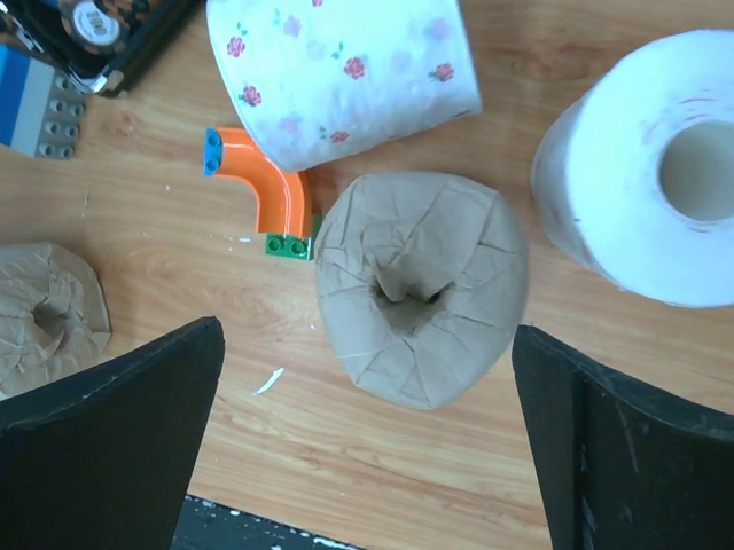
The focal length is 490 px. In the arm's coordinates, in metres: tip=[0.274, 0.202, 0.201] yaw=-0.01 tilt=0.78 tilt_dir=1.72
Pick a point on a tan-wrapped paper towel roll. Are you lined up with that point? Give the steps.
Tan-wrapped paper towel roll: pixel (421, 245)
Where the gripper would land if it went straight down: (401, 291)
Gap right in the image: about 0.011 m
Gap up in the image: about 0.022 m
Image right, in the arm's axes = (cos(yaw), sin(yaw)) = (cos(-0.01), sin(-0.01)) = (1.000, -0.010)
Image up, in the arm's axes = (-sin(yaw), cos(yaw)) = (0.010, 1.000)
Move = gap right * image right + gap up * image up = 0.011 * (1.000, -0.010) + 0.022 * (0.010, 1.000) = (0.011, 0.022) m
New position = tip + move = (0.274, 0.202) + (0.011, 0.022) = (0.285, 0.224) m
Length of the move = sqrt(0.011^2 + 0.022^2) = 0.025 m
Lined up (within 0.02 m)? 0.025 >= 0.02, so no
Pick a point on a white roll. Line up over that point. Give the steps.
White roll: pixel (699, 165)
Where the gripper would land if it went straight down: (401, 291)
Gap right in the image: about 0.124 m
Gap up in the image: about 0.054 m
Image right, in the arm's axes = (cos(yaw), sin(yaw)) = (cos(-0.01), sin(-0.01)) = (1.000, -0.010)
Image up, in the arm's axes = (-sin(yaw), cos(yaw)) = (0.010, 1.000)
Move = gap right * image right + gap up * image up = 0.124 * (1.000, -0.010) + 0.054 * (0.010, 1.000) = (0.125, 0.053) m
New position = tip + move = (0.274, 0.202) + (0.125, 0.053) = (0.399, 0.255) m
Length of the move = sqrt(0.125^2 + 0.053^2) = 0.136 m
Lined up before the move (within 0.02 m)? 0.136 >= 0.02, so no
